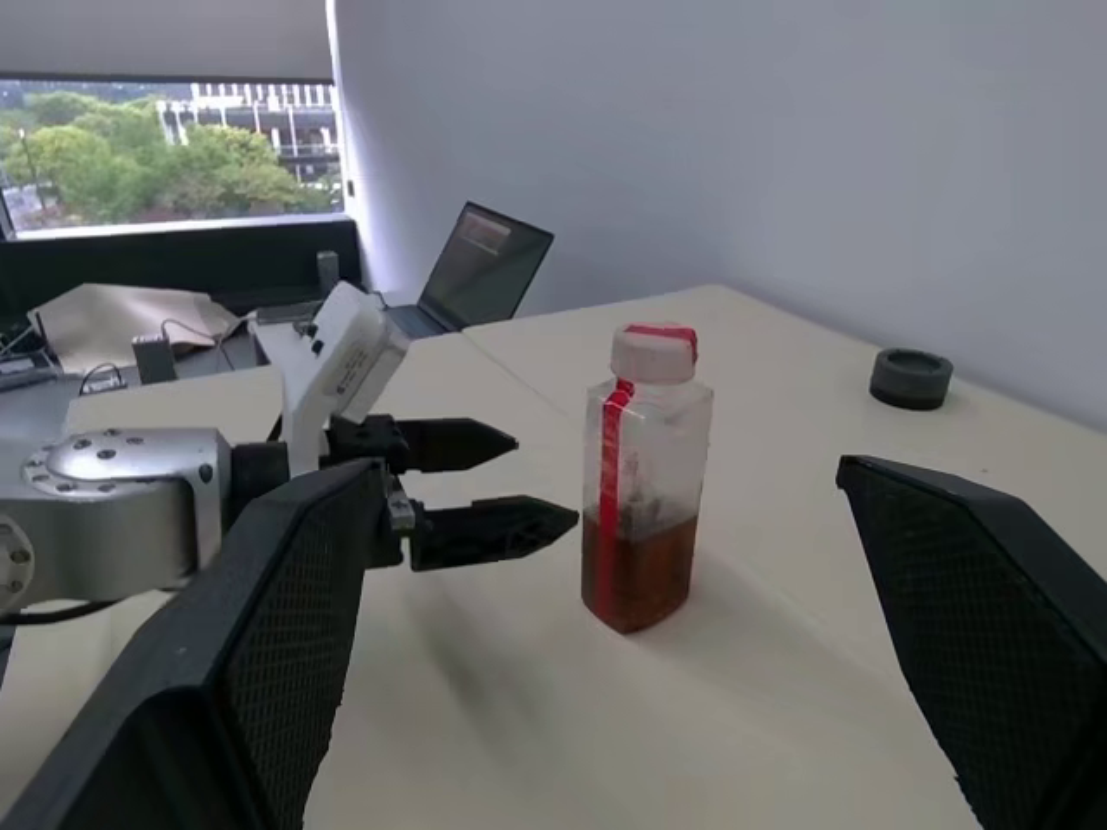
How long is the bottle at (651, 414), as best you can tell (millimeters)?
Approximately 155 mm.
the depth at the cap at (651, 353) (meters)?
Maybe 0.294 m.
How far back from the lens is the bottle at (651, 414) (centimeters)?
I'd estimate 29.8 cm.
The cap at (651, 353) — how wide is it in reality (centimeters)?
Looks like 3.6 cm.
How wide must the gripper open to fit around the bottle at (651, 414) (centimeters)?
5.6 cm or so.
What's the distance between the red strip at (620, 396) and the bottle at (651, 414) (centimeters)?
Around 1.6 cm.
